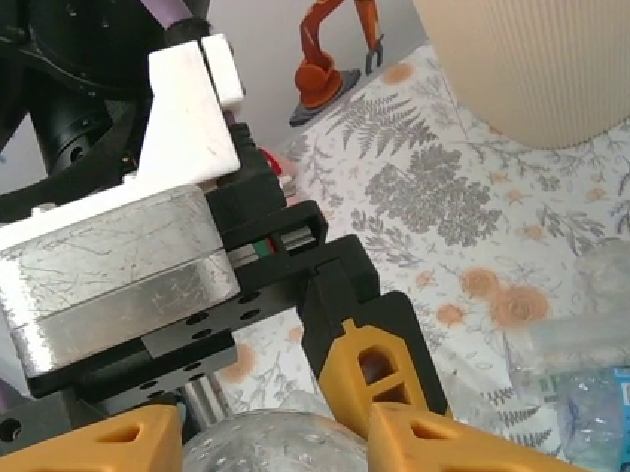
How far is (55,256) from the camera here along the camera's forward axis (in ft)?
0.336

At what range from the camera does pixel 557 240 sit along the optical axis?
1.716 ft

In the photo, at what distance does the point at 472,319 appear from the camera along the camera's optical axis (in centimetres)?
51.1

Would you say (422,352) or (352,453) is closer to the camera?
(352,453)

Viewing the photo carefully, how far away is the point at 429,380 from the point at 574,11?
391mm

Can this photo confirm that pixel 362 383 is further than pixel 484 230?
No

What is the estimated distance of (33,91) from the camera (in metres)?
0.207

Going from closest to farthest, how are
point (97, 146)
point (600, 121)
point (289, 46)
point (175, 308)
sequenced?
point (175, 308), point (97, 146), point (600, 121), point (289, 46)

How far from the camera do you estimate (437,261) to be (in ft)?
1.835

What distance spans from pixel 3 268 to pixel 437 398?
124 millimetres

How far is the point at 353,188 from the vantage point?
65.8 cm

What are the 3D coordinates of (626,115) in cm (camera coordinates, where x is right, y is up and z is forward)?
(29.1, 11.3, 56.6)

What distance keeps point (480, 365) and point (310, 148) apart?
353 millimetres

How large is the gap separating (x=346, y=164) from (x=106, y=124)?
19.87 inches

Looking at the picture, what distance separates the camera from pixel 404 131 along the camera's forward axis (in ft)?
2.225

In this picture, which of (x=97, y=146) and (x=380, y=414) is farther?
(x=97, y=146)

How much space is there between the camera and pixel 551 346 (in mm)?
402

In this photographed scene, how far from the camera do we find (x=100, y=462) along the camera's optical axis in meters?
0.071

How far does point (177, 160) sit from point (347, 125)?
2.058ft

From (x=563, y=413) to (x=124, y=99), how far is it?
337 mm

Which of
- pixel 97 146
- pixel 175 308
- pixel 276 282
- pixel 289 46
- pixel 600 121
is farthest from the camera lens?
pixel 289 46

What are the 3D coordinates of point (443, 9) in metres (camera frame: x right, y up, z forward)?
(0.109, 0.193, 0.502)

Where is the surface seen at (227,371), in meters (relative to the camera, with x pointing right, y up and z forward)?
(-0.087, -0.133, 0.577)
